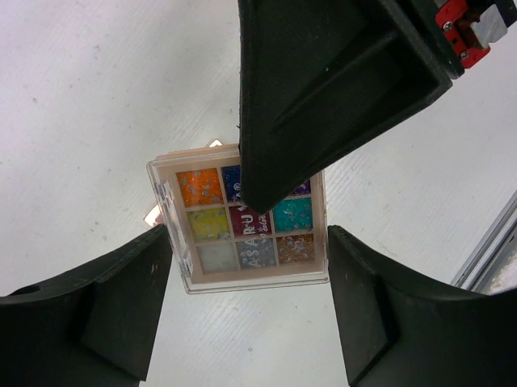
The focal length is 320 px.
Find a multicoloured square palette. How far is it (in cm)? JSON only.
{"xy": [211, 223], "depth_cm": 14.0}
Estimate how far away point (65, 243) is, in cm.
29.6
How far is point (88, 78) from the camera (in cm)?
28.9
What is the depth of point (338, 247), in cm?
12.3
